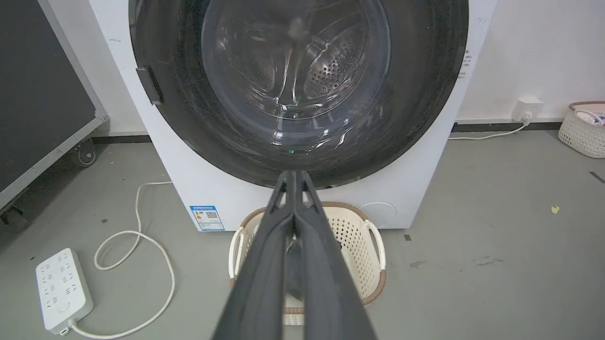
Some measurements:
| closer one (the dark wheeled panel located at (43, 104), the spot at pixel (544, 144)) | dark wheeled panel located at (43, 104) |
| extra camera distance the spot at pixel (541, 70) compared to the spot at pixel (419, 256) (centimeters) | 26 |
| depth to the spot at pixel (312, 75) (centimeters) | 42 |
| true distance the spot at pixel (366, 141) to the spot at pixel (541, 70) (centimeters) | 103 |
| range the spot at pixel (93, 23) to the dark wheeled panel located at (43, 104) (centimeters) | 35 |
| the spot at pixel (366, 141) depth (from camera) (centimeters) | 42 |
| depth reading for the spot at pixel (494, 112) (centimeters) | 99 |
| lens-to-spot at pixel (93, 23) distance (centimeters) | 82 |
